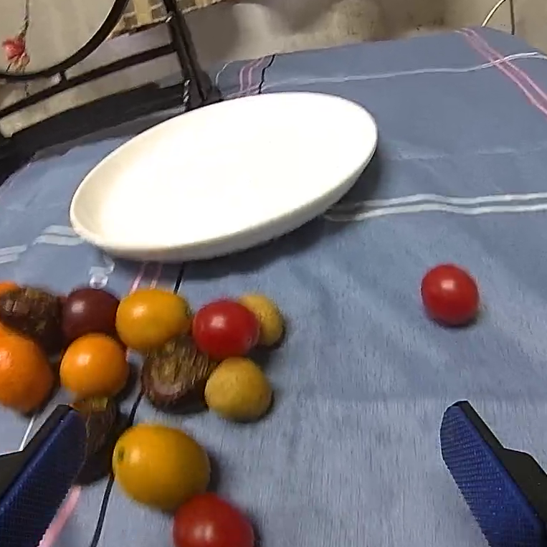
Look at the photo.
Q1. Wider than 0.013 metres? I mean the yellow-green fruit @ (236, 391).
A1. yes

